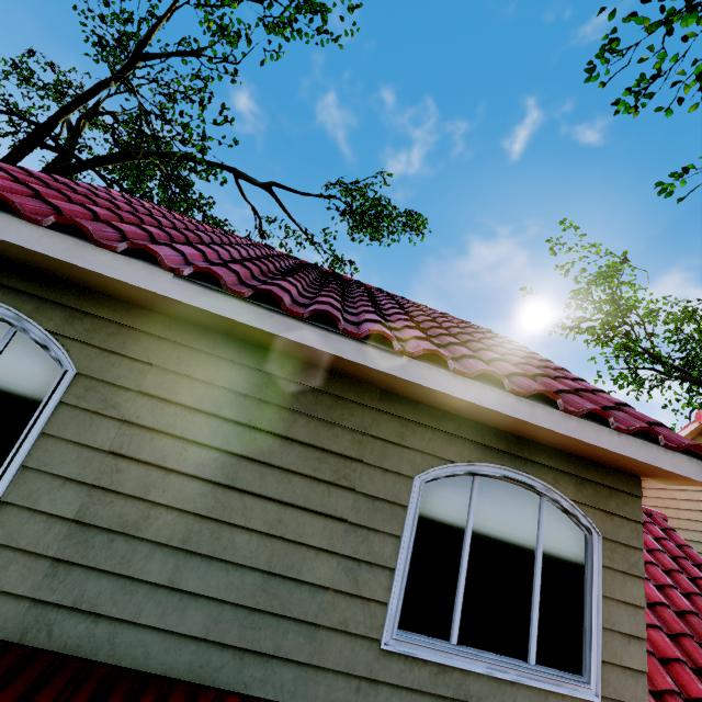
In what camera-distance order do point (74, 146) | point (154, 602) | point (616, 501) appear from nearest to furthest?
point (154, 602), point (616, 501), point (74, 146)

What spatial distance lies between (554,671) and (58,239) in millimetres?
5383

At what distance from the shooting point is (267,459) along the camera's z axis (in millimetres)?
2986

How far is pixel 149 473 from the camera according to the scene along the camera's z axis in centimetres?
277

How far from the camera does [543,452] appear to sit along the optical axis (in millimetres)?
3594

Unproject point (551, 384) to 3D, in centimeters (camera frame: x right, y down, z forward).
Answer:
(216, 36, 378)

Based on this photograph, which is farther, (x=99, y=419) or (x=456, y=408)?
(x=456, y=408)

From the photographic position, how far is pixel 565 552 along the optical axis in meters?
3.38

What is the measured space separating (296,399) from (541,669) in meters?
3.10

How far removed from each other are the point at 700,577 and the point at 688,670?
2.78m

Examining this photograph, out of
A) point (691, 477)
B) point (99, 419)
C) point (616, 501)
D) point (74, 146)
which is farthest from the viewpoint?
point (74, 146)

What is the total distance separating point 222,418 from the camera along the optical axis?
3021mm

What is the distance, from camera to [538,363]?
5031 millimetres

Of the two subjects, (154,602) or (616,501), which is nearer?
(154,602)

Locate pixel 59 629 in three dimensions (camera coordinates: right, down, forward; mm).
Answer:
(-1969, 1880, 2373)

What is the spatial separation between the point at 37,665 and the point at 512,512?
3.75 meters

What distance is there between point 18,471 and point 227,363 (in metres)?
1.65

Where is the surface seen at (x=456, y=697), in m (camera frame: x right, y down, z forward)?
(0.83, 2.72, 2.75)

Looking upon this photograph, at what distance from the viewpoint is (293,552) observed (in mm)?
2822

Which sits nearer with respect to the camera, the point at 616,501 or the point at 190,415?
the point at 190,415

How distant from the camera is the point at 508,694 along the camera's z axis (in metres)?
2.84

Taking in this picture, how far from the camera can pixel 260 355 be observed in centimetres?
326

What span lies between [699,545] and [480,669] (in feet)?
33.1
